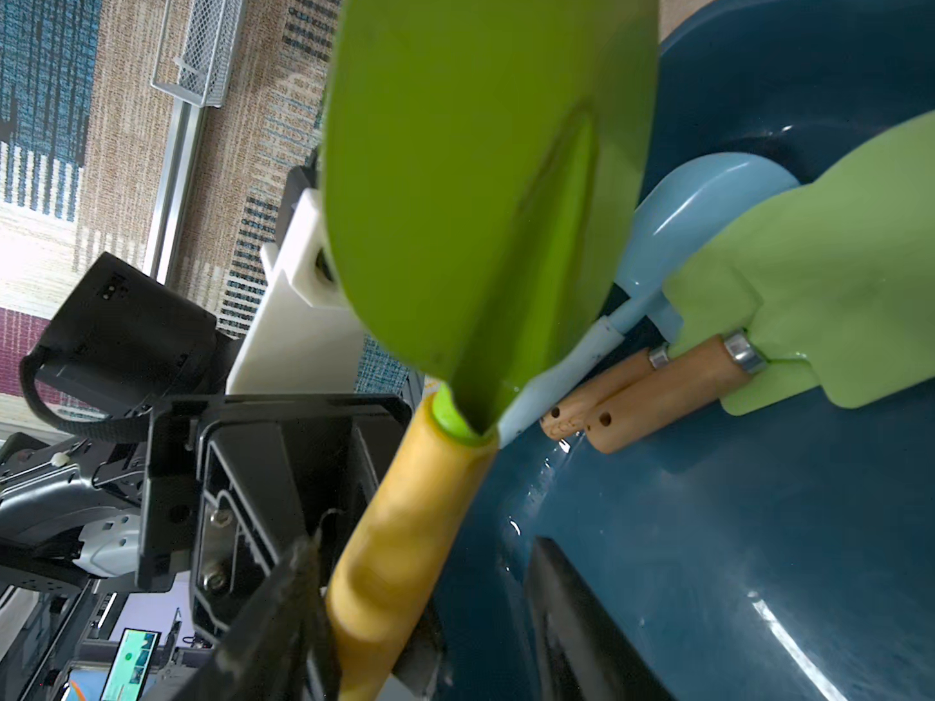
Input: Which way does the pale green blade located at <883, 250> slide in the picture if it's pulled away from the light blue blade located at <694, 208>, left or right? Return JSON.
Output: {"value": "right"}
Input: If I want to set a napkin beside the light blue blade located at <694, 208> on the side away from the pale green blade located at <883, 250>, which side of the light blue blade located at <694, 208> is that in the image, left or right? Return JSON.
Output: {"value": "left"}
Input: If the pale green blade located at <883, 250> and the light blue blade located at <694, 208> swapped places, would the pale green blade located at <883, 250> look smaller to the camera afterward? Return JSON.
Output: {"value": "yes"}
